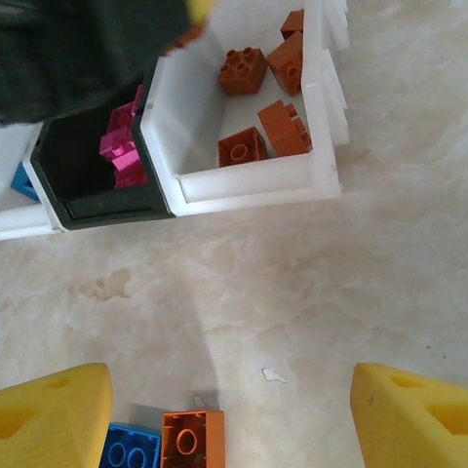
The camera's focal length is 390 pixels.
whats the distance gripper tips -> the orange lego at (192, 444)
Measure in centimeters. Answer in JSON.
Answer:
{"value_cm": 15.1}
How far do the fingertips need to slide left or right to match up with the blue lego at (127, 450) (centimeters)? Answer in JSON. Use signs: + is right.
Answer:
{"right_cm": -6.3}
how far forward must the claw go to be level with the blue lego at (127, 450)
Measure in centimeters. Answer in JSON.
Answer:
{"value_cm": 8.4}
